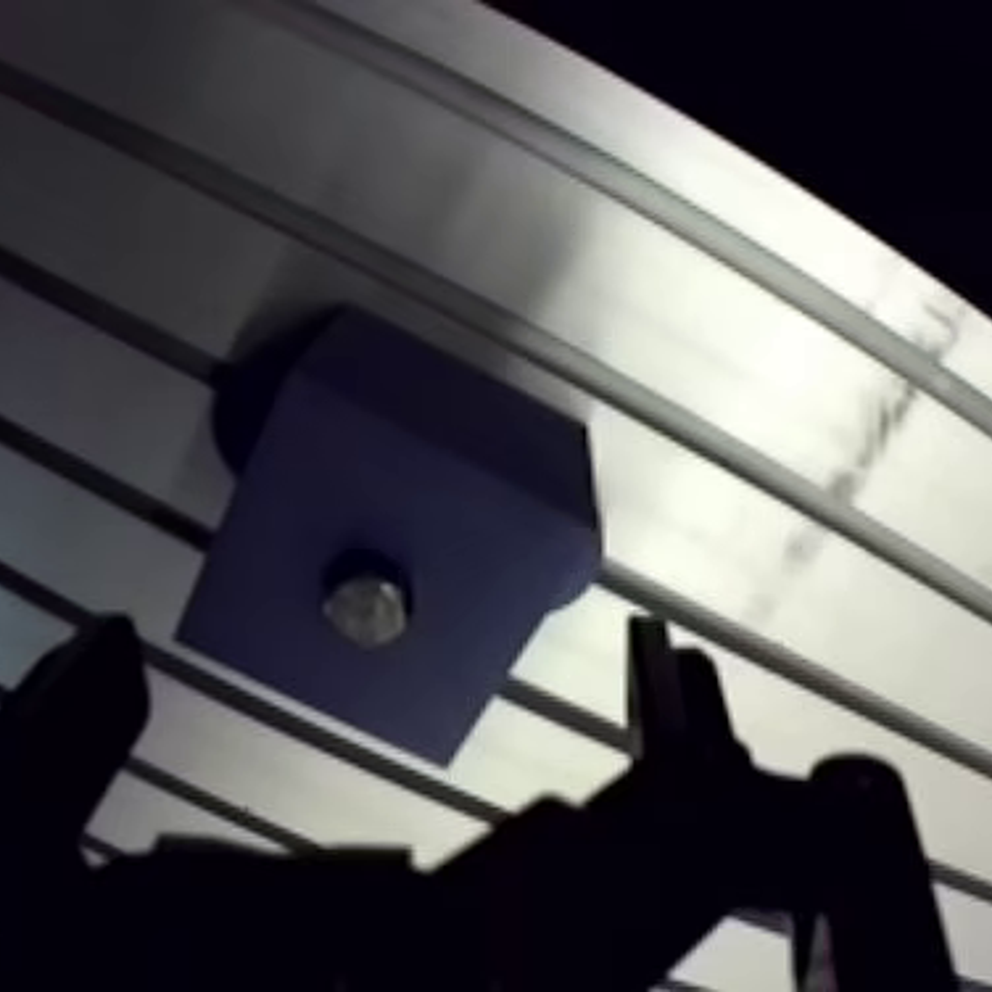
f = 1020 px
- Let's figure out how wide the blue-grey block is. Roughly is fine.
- 7 cm
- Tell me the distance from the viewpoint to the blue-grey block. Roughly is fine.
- 21 cm
